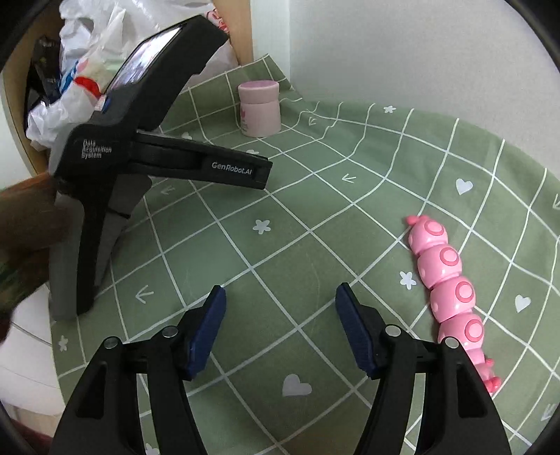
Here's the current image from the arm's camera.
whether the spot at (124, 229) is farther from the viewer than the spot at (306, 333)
Yes.
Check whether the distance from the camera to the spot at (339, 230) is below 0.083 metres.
No.
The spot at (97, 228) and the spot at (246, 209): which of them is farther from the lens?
spot at (246, 209)
